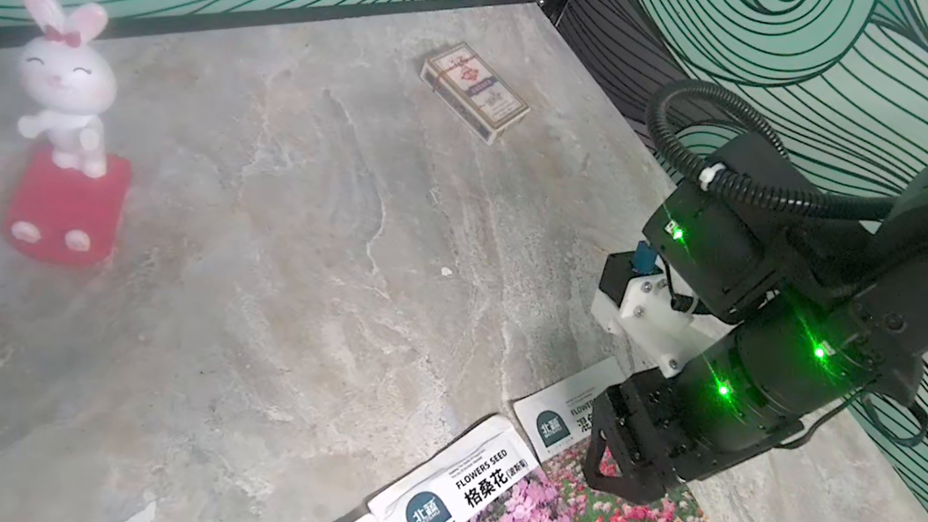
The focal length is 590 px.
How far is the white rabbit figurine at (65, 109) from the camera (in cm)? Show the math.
Physical size ≈ 8.4 cm
Endpoints: (62, 167), (71, 14)
Size in the image = √((71 − 62)² + (167 − 14)²) = 153 px
Depth = focal length × physical size / size in the image = 590 × 8.4 / 153 = 32.4 cm
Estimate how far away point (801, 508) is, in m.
0.500
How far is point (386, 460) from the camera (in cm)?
36.5
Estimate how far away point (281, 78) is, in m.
0.467
